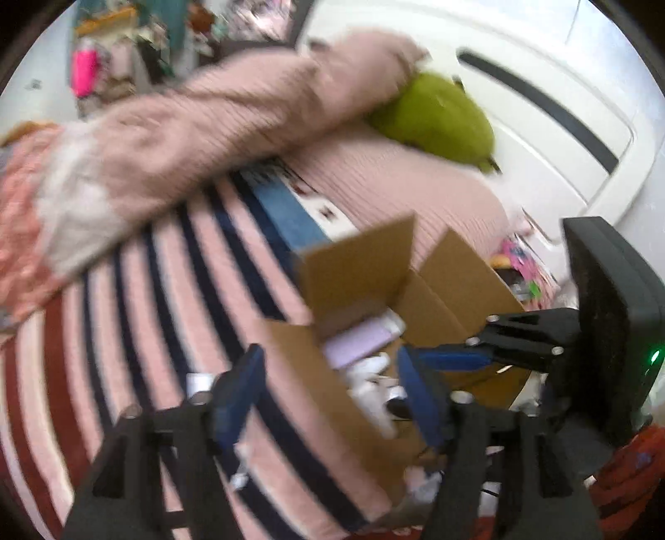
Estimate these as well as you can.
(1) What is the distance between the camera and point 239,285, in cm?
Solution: about 34.4 centimeters
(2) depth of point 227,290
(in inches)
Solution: about 13.3 inches
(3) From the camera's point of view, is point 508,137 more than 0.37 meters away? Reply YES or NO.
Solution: YES
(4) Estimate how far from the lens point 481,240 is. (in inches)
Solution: about 15.3 inches
